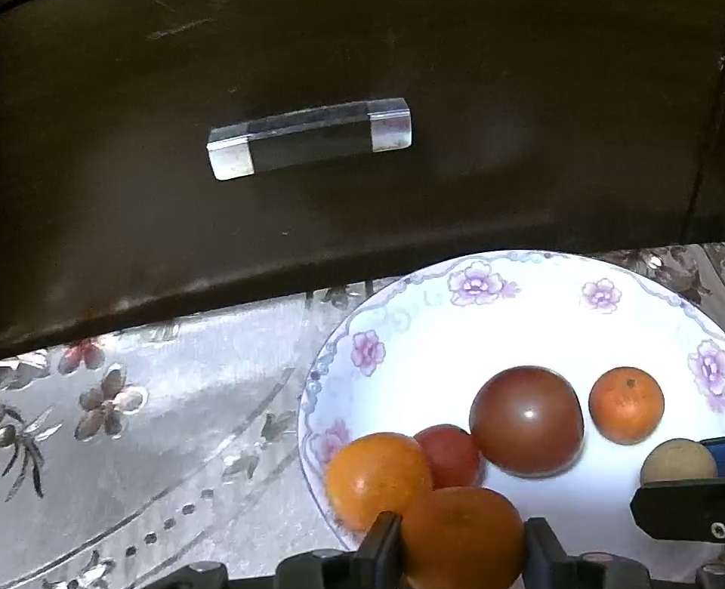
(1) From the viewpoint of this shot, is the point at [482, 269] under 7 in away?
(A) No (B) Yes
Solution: A
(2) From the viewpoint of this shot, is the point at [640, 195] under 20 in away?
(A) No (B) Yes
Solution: B
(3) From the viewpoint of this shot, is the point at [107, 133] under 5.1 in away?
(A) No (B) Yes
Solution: A
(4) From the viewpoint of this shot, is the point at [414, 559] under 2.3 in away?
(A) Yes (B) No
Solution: B
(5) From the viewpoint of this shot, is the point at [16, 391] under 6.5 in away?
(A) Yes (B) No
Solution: B
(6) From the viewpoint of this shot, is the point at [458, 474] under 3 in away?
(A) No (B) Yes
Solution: A
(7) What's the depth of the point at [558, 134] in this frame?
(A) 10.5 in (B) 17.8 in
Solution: A
